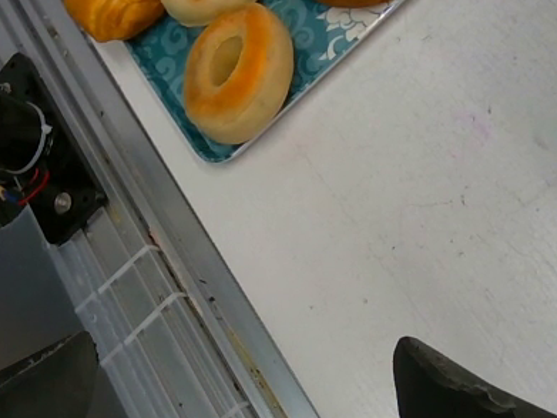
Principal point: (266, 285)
**Question:** from the fingertips to the round pastry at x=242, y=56, what's the x, y, z offset in millimeters? axes are x right, y down, z forward.
**Answer:** [-10, -169, 221]

